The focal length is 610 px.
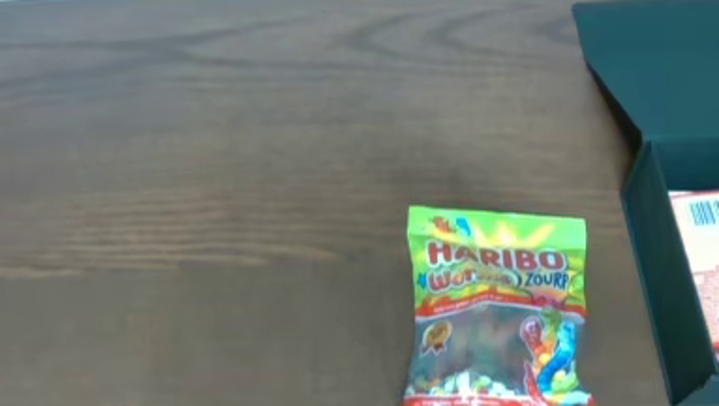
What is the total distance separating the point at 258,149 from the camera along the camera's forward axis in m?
0.583

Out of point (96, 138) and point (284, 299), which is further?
point (96, 138)

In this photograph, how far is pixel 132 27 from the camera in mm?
699

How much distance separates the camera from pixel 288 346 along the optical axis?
47.5cm

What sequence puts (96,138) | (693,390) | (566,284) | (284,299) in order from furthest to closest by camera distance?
(96,138), (284,299), (566,284), (693,390)

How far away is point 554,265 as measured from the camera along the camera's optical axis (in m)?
0.454

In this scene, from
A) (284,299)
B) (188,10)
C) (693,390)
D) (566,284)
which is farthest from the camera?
(188,10)

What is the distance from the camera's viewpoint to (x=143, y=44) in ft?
2.237

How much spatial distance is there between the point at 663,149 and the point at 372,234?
9.46 inches

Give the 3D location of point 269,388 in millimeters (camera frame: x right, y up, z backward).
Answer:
(-66, -138, -460)

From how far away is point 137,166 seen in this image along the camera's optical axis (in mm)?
592

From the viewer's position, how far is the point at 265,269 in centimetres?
51.5

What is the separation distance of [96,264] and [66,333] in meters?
0.062

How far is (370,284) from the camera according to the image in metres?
0.493

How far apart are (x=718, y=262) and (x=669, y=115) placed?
0.406ft

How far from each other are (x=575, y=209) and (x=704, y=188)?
0.352 feet

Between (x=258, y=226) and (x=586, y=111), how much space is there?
1.036 ft

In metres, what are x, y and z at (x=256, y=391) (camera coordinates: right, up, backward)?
(-0.076, -0.141, -0.461)

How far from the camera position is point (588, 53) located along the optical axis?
0.587 m

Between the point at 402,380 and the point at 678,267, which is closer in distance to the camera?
the point at 678,267

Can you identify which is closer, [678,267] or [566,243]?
[678,267]

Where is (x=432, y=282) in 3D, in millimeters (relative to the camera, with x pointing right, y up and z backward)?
(57, -61, -458)

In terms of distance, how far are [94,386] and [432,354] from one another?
261 millimetres
